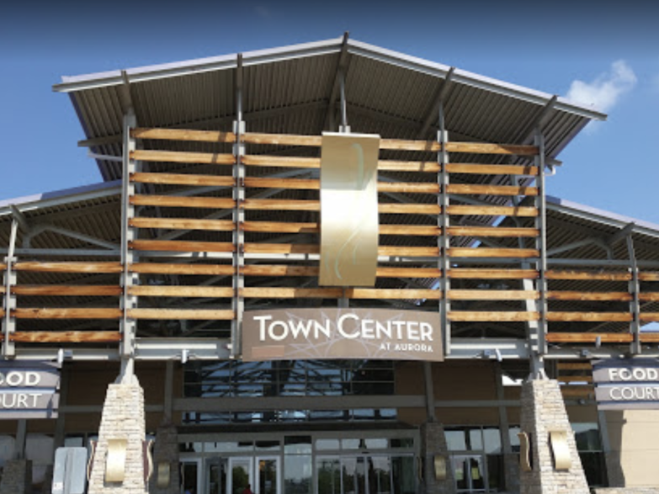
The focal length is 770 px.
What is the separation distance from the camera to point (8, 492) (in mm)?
25970

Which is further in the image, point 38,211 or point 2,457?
point 2,457

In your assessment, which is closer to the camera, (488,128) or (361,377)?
(488,128)

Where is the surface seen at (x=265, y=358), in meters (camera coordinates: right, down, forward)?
(-1.65, 2.86, 19.73)

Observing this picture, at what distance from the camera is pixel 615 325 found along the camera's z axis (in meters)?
32.2

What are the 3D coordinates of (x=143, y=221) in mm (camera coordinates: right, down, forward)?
(-4895, -665, 20148)

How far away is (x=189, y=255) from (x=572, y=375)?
678 inches

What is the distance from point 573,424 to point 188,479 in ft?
53.7

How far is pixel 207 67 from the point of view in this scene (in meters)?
20.3

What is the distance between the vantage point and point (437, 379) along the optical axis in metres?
31.9

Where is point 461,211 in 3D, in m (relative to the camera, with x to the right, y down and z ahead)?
(3.77, -1.01, 21.94)

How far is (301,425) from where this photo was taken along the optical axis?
2927 cm

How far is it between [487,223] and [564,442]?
8.83m

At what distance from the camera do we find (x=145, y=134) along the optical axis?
20725 mm

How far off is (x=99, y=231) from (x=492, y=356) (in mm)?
12339

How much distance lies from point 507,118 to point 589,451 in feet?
56.8

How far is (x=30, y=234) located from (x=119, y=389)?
5.53m

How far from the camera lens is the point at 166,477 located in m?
27.1

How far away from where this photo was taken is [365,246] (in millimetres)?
20215

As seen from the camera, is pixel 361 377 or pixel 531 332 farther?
pixel 361 377

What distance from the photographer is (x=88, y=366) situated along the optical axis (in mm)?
30080
